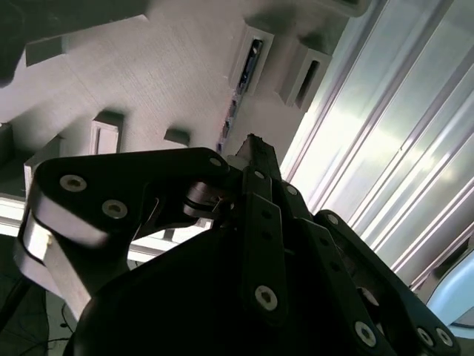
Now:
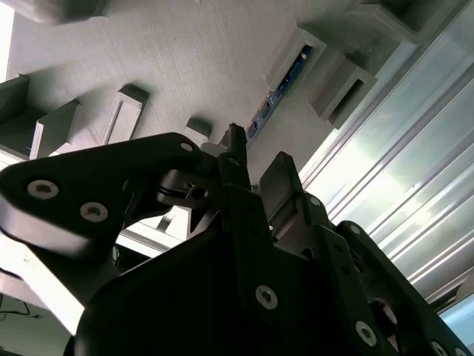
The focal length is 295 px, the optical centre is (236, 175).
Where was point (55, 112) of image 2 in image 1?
[42, 150]
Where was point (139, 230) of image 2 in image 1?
[147, 243]
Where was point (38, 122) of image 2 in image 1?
[25, 165]
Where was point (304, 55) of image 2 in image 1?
[254, 50]
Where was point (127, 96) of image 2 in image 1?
[102, 123]
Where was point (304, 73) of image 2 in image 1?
[260, 66]
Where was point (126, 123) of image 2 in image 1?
[108, 148]
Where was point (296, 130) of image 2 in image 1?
[270, 120]
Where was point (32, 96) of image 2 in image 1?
[18, 140]
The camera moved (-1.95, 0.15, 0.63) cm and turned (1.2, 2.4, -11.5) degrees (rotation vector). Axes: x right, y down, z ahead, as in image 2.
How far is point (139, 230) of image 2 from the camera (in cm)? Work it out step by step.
Same point in image 1: (147, 243)
Lens distortion: small
With the camera's turn undone = (147, 243) rotated by (-1.2, -2.4, 11.5) degrees = (120, 230)
Parallax in x = 120 − 139 = -19 px
Pixels from centre = 120 − 236 = -116 px
Depth = (focal length × move right − pixels from centre × move ahead) / parallax = (295 × (-1.95) − (-116) × 0.63) / (-19) = (-575.25 − (-73.08)) / (-19) = -502.17 / (-19) = 26.4 cm
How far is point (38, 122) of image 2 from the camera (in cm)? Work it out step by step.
Same point in image 1: (25, 165)
Lens distortion: small
With the camera's turn undone = (25, 165) rotated by (-1.2, -2.4, 11.5) degrees = (12, 127)
Parallax in x = 12 − 38 = -26 px
Pixels from centre = 12 − 236 = -224 px
Depth = (focal length × move right − pixels from centre × move ahead) / parallax = (295 × (-1.95) − (-224) × 0.63) / (-26) = (-575.25 − (-141.12)) / (-26) = -434.13 / (-26) = 16.7 cm
